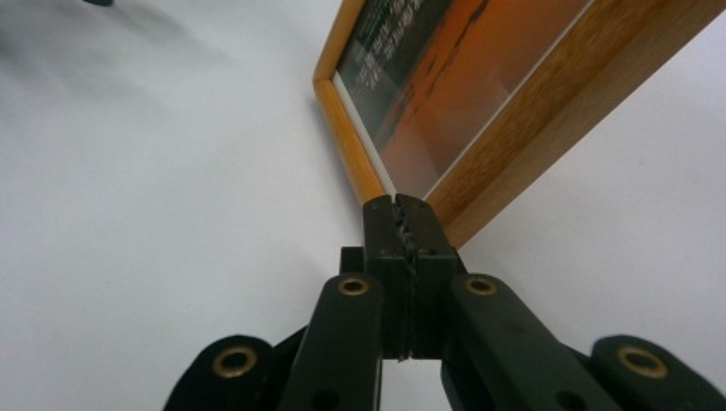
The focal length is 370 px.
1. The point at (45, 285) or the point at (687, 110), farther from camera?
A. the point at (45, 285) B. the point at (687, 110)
B. the point at (687, 110)
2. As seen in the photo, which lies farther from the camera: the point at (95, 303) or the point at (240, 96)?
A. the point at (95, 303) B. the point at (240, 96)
B. the point at (240, 96)
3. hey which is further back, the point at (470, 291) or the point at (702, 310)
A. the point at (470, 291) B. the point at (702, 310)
B. the point at (702, 310)
